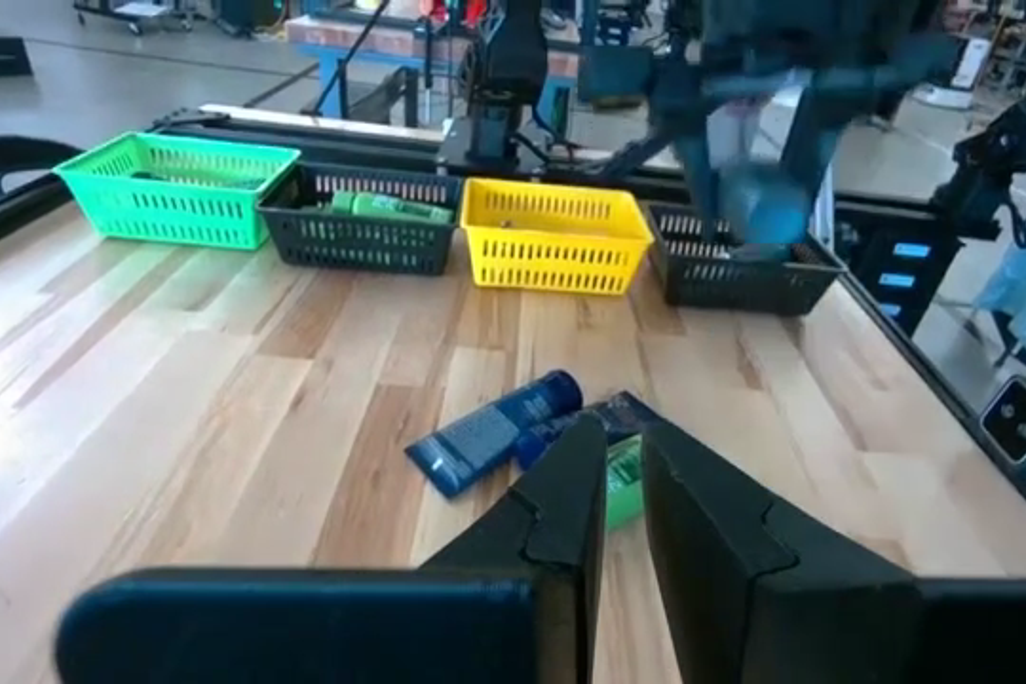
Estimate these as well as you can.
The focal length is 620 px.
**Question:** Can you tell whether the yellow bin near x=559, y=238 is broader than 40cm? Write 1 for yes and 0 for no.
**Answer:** 0

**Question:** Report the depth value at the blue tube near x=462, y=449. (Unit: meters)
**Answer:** 0.338m.

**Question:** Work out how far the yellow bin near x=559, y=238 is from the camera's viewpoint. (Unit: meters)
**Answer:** 0.483m.

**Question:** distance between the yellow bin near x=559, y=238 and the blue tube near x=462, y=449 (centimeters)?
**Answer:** 20.9cm.

